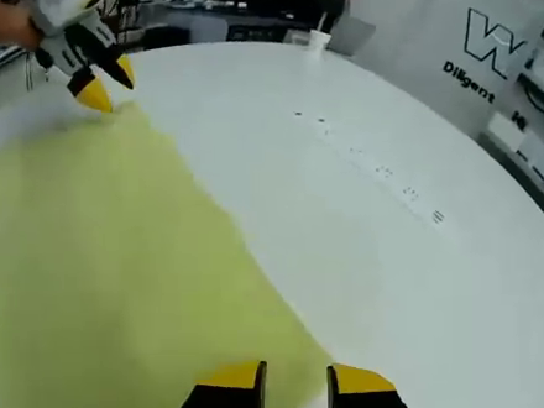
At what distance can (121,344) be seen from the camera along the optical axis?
110mm

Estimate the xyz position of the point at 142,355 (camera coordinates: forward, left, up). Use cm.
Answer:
(10.9, 7.1, -7.6)

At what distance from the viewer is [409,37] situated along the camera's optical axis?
5.797 ft

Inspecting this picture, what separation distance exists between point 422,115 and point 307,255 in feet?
1.93

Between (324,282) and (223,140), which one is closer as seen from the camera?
(324,282)

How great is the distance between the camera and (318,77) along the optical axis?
53.5 cm

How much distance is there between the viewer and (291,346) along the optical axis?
0.432 ft

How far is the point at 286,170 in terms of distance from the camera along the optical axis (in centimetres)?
25.2

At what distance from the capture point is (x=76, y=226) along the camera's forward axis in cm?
15.5

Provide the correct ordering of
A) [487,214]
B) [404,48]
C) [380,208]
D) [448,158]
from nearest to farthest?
1. [380,208]
2. [487,214]
3. [448,158]
4. [404,48]

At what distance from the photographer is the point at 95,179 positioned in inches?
7.51

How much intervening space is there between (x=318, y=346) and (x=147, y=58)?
61.3cm

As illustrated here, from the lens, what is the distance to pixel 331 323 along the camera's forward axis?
0.15 meters

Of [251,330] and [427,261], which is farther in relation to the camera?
[427,261]

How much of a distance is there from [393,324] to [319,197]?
0.415 feet

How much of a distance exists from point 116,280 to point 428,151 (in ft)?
1.56

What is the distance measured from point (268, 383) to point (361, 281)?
0.332ft

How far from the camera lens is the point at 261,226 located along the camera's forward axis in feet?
0.64

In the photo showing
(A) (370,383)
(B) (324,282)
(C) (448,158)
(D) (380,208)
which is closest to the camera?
(A) (370,383)

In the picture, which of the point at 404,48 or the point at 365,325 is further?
the point at 404,48

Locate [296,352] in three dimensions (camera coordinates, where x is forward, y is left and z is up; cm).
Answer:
(12.9, -1.3, -8.3)

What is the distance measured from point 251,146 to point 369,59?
2451 mm

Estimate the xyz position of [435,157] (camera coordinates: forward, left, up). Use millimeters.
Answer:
(389, -281, 91)
